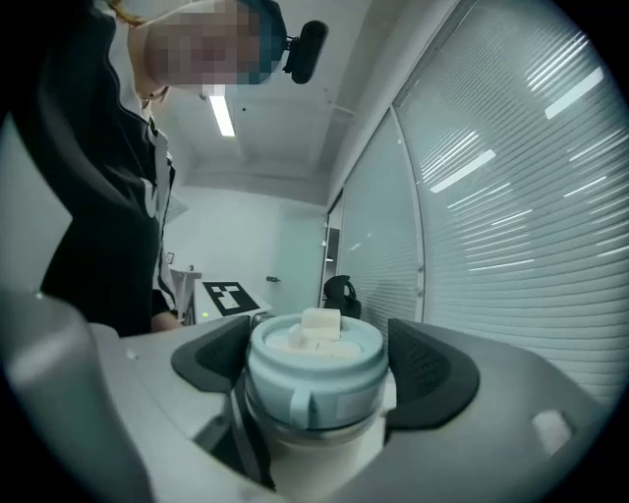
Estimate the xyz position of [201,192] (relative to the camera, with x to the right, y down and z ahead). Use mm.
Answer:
(-2302, -1168, 2417)

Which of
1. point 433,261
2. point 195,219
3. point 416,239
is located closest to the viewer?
point 433,261

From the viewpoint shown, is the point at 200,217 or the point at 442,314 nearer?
the point at 442,314

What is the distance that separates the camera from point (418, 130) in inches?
21.08

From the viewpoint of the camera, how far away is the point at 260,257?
2.336 meters

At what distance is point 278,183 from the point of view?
8.880 feet

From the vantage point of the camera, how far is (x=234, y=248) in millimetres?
2303

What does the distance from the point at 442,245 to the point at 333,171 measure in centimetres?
234.6

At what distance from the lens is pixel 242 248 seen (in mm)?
2324

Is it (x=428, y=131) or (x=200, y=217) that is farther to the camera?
(x=200, y=217)

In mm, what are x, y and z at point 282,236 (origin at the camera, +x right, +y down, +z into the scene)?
(-589, -241, 2468)

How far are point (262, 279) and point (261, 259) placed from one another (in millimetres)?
319

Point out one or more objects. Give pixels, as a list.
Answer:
- lid (314, 378)

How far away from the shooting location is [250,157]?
2635mm

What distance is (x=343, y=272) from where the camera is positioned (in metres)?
1.417

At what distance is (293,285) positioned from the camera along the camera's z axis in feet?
7.615

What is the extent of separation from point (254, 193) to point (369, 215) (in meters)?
2.352

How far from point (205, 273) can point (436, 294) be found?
2857mm
